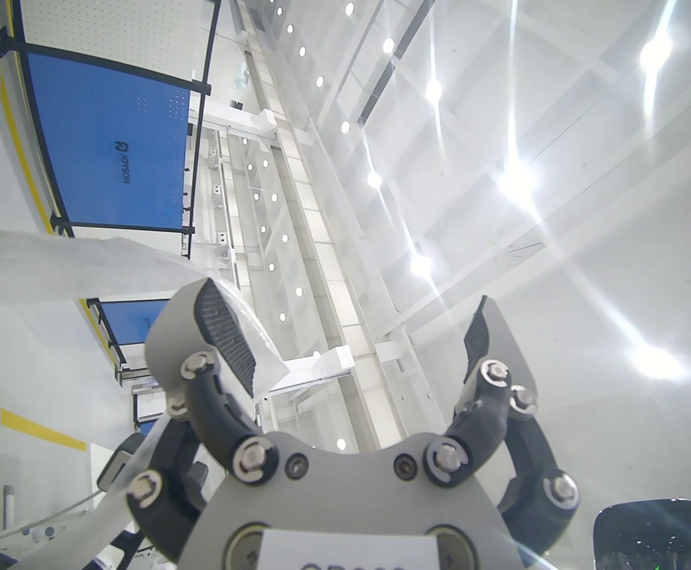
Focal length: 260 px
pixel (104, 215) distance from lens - 218.5 cm
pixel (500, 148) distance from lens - 394.4 cm
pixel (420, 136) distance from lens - 499.2 cm
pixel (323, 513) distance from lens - 5.2 cm
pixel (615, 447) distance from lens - 306.6 cm
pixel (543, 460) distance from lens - 6.7 cm
